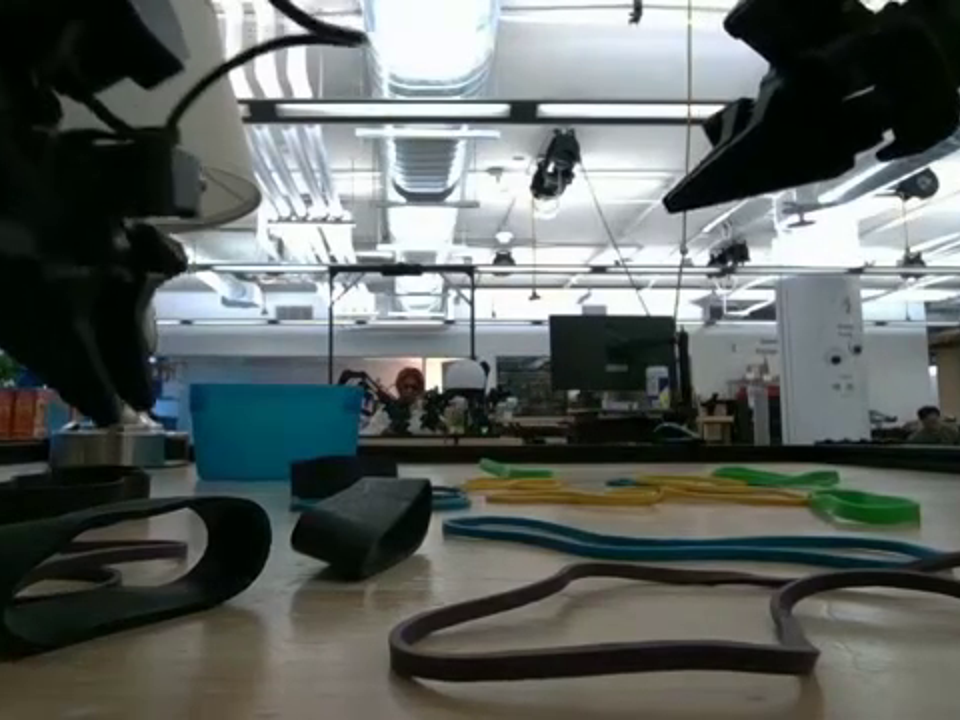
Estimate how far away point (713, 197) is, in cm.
36.4
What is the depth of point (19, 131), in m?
0.31
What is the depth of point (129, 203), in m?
0.31
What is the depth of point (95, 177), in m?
0.31
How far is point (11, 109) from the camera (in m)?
0.31
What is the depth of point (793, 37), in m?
0.35
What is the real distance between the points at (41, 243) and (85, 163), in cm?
5.5
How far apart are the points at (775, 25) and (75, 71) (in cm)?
36.4
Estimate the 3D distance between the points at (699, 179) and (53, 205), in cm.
33.4
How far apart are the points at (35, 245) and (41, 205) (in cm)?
4.8
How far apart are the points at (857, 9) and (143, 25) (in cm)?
35.8
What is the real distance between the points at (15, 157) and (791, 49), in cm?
41.1
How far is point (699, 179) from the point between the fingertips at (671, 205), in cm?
2.2
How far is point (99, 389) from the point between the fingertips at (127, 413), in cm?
2.9
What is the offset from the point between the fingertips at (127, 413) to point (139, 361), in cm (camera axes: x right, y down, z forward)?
0.0, -2.7, 1.5
